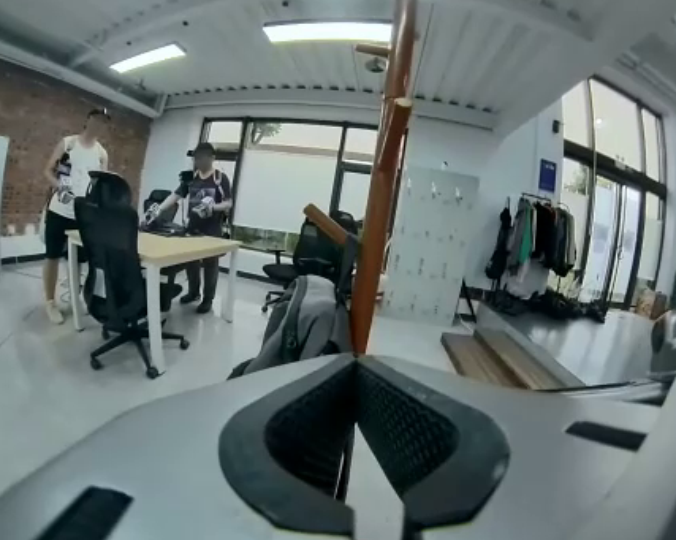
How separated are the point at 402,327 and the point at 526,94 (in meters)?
3.02

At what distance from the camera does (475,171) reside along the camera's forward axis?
2.76 meters

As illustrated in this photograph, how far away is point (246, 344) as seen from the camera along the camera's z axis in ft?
5.98

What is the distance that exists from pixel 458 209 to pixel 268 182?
9.199 ft

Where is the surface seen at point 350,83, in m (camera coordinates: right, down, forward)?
(0.146, -2.416, 2.542)

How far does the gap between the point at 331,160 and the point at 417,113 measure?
140.4 centimetres

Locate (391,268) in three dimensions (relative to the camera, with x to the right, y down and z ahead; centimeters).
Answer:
(62.9, -1.3, 274.9)

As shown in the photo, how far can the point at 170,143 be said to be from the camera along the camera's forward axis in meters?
3.41

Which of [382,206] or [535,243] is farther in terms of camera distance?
[535,243]

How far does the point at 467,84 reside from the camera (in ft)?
6.71

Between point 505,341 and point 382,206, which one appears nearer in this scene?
point 382,206

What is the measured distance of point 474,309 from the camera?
9.714ft

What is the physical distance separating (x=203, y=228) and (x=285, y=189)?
172.4cm

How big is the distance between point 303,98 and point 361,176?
142.3cm

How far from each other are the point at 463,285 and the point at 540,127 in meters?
2.65

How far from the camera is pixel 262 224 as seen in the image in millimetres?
3670

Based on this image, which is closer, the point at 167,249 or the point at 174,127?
the point at 167,249

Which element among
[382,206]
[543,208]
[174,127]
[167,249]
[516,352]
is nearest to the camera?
[382,206]

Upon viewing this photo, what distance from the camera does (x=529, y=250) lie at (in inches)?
93.06

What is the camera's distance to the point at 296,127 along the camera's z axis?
3.33 m

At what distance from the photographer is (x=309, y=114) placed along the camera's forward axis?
10.251ft

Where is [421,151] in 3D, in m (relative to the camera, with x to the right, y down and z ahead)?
(1.137, -1.597, 2.865)

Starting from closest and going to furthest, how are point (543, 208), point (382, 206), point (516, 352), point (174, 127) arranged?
point (382, 206) → point (516, 352) → point (543, 208) → point (174, 127)
